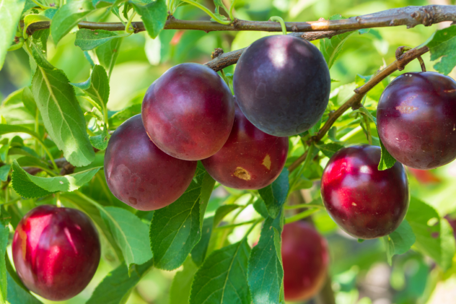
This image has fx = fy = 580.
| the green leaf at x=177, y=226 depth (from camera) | 0.290m |
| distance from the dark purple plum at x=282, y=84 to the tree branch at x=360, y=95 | 0.056m |
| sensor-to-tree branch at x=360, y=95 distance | 0.258m |
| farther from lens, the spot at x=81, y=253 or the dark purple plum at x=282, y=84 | the spot at x=81, y=253 |
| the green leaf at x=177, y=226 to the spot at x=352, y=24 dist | 0.128m |
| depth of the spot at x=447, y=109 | 0.232m |
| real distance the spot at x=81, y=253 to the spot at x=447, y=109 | 0.186m |
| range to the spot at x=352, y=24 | 0.232m |
